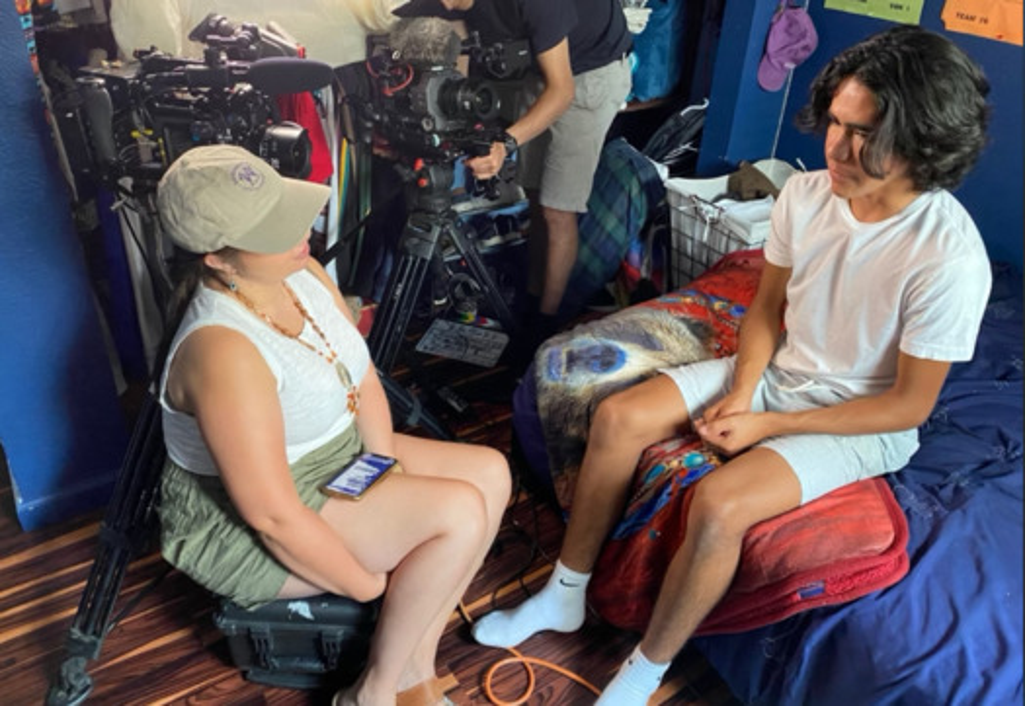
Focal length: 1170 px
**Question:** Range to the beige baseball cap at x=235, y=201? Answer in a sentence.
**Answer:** From the viewpoint of this photo, the beige baseball cap at x=235, y=201 is 1.97m away.

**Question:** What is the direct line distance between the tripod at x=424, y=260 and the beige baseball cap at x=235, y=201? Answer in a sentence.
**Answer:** In the real scene, the tripod at x=424, y=260 and the beige baseball cap at x=235, y=201 are separated by 0.83m, point to point.

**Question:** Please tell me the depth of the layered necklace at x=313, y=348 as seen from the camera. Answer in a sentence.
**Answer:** The camera is separated from the layered necklace at x=313, y=348 by 2.13m.

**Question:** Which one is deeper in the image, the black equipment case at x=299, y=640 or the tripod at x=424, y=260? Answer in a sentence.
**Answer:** Looking at the tripod at x=424, y=260 and the black equipment case at x=299, y=640, the one further back is the tripod.

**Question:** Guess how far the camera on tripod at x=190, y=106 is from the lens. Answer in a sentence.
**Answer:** The camera sees the camera on tripod at x=190, y=106 at a depth of 2.33m.

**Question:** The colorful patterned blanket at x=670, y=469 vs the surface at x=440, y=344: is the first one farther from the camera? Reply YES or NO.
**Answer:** NO

